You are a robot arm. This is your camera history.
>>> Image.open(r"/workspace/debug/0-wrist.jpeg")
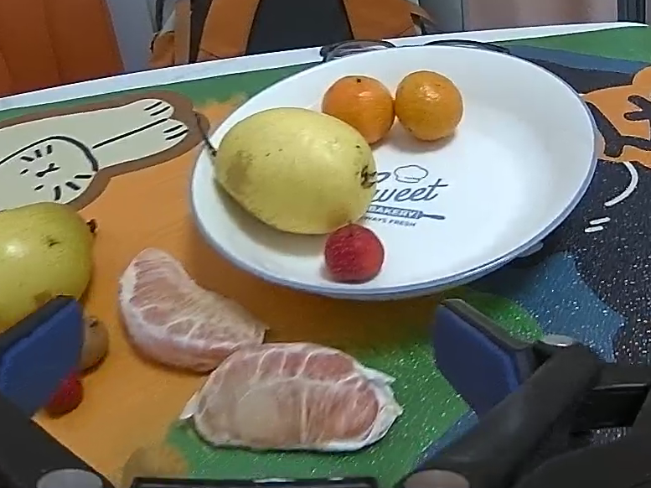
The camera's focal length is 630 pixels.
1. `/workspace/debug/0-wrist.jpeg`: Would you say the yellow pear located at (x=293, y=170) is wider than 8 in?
No
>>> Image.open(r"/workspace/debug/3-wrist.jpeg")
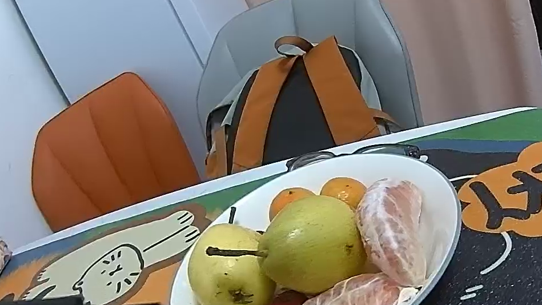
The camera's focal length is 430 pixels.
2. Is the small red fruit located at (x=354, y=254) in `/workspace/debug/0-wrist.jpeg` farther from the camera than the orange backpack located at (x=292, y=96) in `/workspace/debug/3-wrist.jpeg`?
No
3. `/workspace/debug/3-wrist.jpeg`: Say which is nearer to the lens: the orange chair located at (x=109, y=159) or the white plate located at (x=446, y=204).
The white plate
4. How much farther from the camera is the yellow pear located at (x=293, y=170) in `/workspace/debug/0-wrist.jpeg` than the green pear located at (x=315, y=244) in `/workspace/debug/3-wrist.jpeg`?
1.8 in
